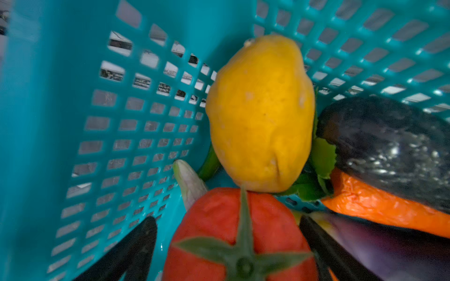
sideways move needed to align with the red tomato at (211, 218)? 0.007 m left
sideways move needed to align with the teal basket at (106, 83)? 0.046 m left
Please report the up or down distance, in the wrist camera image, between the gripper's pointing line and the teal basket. 0.077 m up
